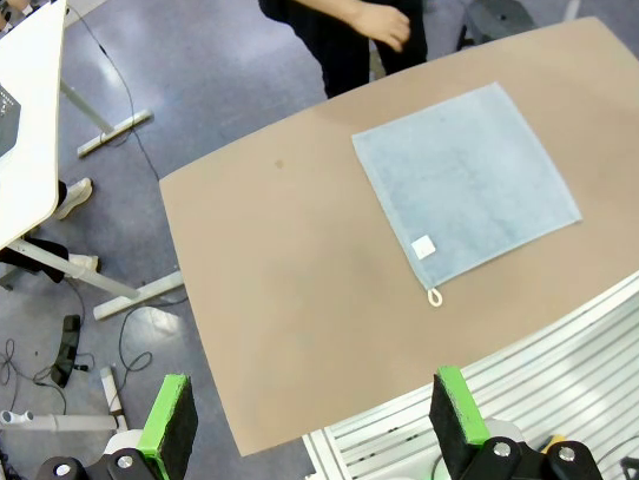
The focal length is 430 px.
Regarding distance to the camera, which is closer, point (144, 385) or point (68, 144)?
point (144, 385)

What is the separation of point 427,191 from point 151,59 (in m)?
2.254

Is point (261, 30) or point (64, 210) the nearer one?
point (64, 210)

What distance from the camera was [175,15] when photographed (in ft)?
8.134

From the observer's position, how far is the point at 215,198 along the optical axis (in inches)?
33.46

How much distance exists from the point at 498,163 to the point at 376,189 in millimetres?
244

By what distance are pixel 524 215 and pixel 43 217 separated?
3.629 feet

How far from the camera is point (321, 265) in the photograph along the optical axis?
29.92 inches

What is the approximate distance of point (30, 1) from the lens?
2777 millimetres

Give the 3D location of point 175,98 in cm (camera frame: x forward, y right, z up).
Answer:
(217.4, -78.6, 78.3)

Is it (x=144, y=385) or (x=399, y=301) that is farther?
(x=144, y=385)

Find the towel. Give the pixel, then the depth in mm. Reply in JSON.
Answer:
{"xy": [465, 175], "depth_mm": 773}

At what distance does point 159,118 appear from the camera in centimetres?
214.5

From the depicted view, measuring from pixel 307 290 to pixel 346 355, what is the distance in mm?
134

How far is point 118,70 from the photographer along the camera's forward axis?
2.378 metres

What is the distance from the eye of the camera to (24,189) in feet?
3.250

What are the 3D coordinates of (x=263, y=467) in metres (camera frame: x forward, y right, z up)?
(1.472, -0.214, -0.870)

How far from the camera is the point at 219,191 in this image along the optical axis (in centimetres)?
85.4
